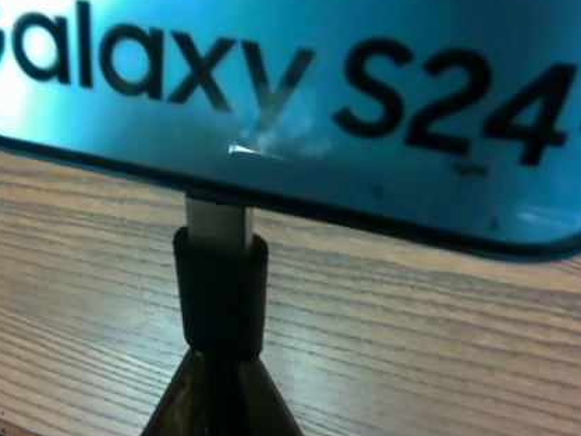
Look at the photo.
<question>Point to the charger, then give the depth in inches.</question>
<answer>(220, 287), 2.8 in</answer>
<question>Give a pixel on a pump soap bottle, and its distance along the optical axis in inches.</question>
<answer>Can't see any pump soap bottle.</answer>
<question>Need to know how much deeper the surface at (560, 397) is than the surface at (407, 25).</question>
<answer>About 7.9 in.</answer>
<question>What is the depth value of the surface at (77, 419)?</question>
<answer>About 10.2 in.</answer>
